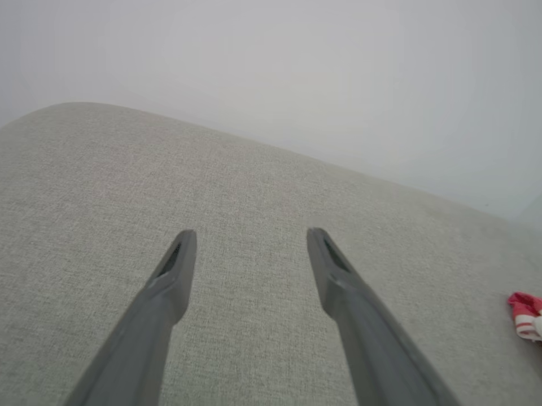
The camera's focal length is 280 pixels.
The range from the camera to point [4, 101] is 54.1 cm.
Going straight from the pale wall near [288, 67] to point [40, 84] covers 50.2 cm.
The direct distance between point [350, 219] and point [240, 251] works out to 14.0 cm.
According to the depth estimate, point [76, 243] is 19.3 cm from the camera.
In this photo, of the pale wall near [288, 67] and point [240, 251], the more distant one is the pale wall near [288, 67].
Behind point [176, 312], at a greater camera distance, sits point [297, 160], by 31.8 cm.
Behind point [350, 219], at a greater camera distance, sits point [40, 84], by 20.8 cm.
